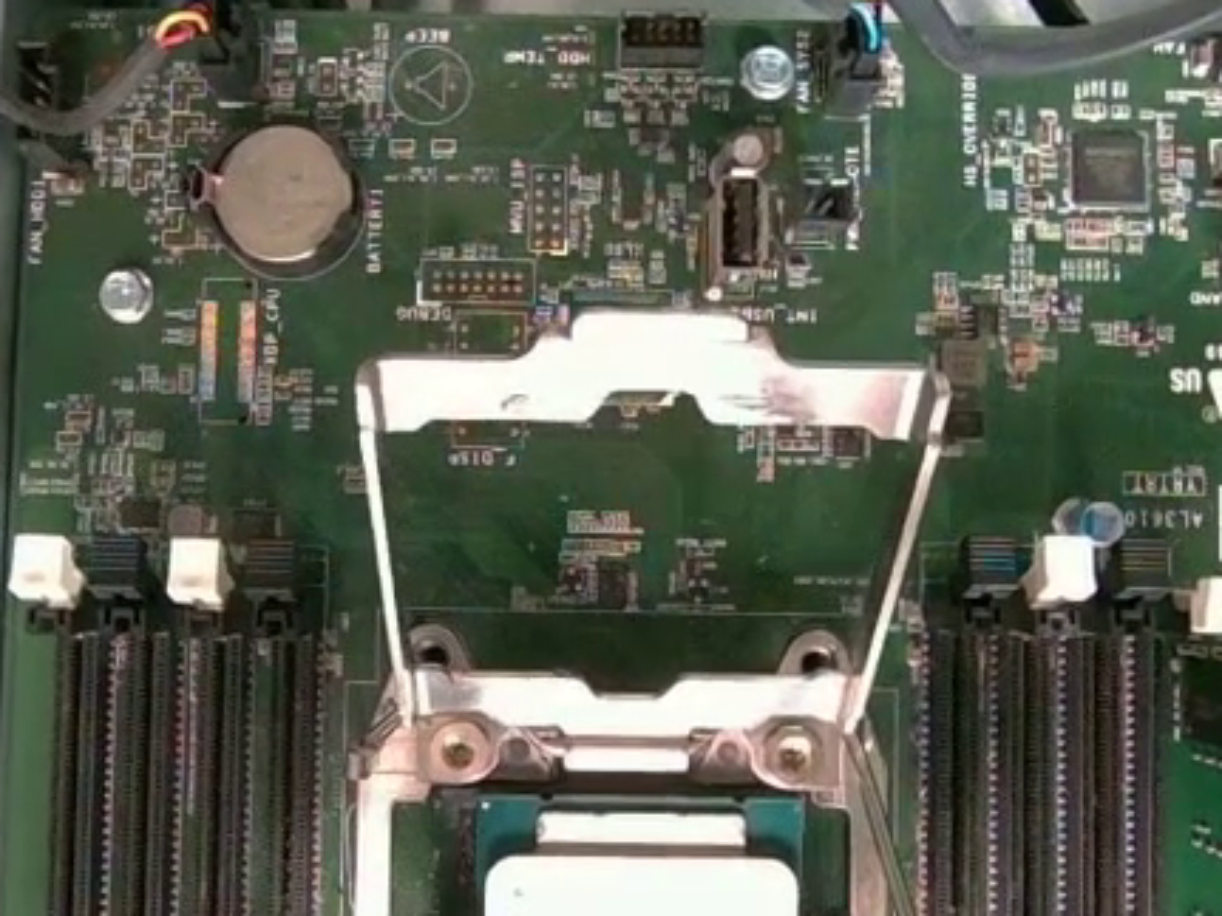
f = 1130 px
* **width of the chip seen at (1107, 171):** 1.2 cm
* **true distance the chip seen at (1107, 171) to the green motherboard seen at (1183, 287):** 2.1 cm
